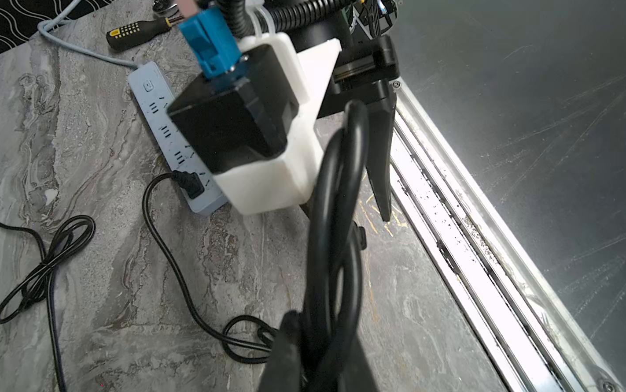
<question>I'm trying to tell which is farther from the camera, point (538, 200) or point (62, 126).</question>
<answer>point (62, 126)</answer>
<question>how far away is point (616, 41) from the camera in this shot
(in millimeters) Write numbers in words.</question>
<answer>three hundred fifty-two millimetres</answer>
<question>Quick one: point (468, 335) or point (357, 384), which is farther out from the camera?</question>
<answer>point (468, 335)</answer>
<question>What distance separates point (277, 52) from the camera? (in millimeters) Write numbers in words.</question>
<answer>one hundred five millimetres</answer>
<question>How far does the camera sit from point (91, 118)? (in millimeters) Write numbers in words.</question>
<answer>four hundred twenty-eight millimetres</answer>
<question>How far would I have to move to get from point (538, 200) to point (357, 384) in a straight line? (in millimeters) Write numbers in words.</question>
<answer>three hundred forty-nine millimetres</answer>
